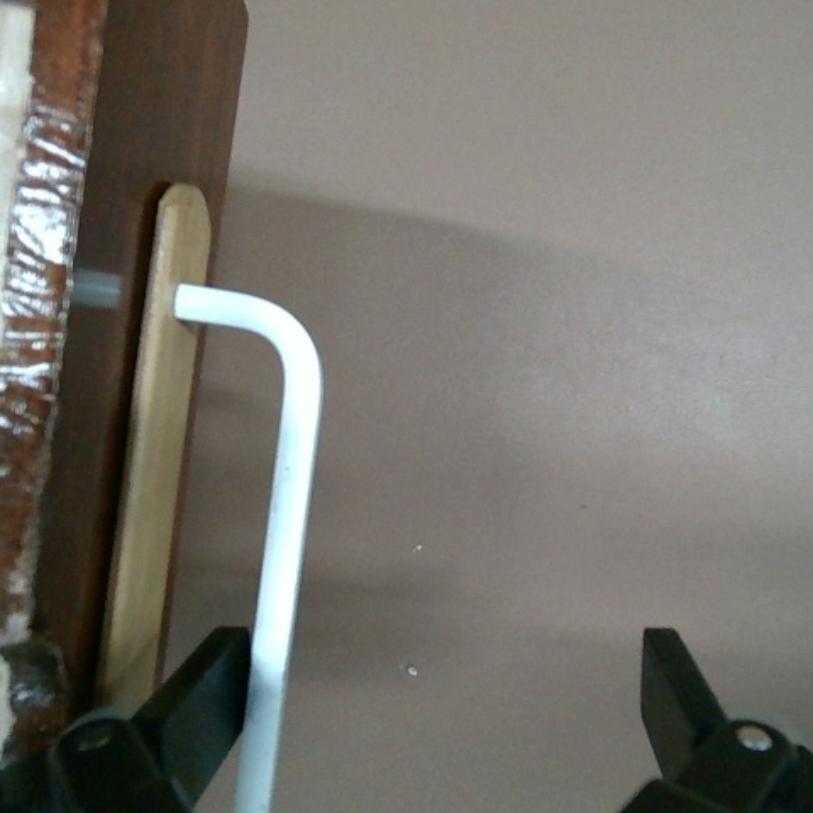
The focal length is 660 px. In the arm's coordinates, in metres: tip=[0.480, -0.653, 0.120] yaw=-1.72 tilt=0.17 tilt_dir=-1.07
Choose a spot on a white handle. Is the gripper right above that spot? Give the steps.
White handle: pixel (207, 305)
Going straight down, the gripper lands at: (429, 558)
Error right in the image ≈ -0.049 m
Error up in the image ≈ 0.085 m
Image right, in the arm's axes = (cos(yaw), sin(yaw)) = (cos(-1.72), sin(-1.72)) = (-0.149, -0.989)
Image up, in the arm's axes = (-sin(yaw), cos(yaw)) = (0.989, -0.149)
Move = error right × image right + error up × image up = -0.049 × (-0.149, -0.989) + 0.085 × (0.989, -0.149) = (0.091, 0.036) m
Goal = tip + move = (0.480, -0.653) + (0.091, 0.036) = (0.571, -0.617) m
Length of the move = √(0.091² + 0.036²) = 0.098 m
Lined up (within 0.02 m)? 0.098 ≥ 0.02, so no
